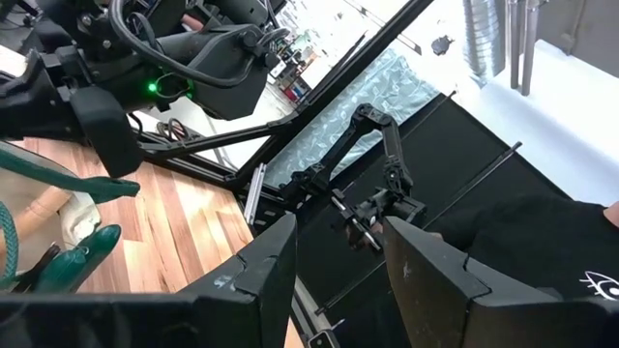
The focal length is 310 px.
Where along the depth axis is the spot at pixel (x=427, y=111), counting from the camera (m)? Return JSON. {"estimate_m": 2.10}
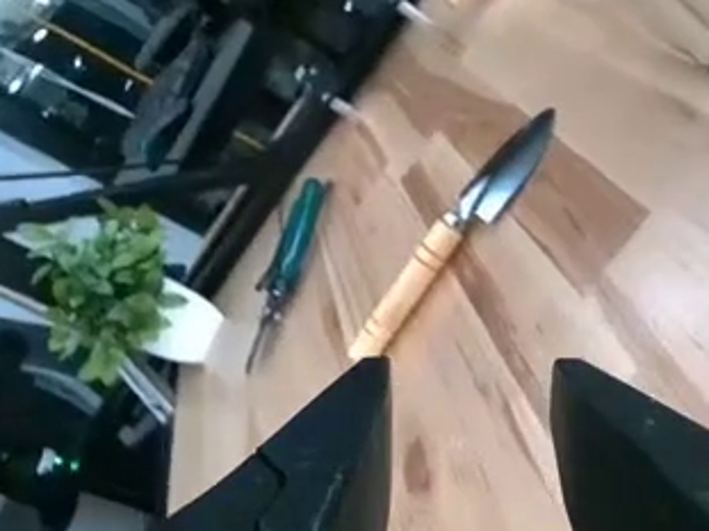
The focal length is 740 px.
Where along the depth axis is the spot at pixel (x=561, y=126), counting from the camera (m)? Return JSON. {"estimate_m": 0.37}
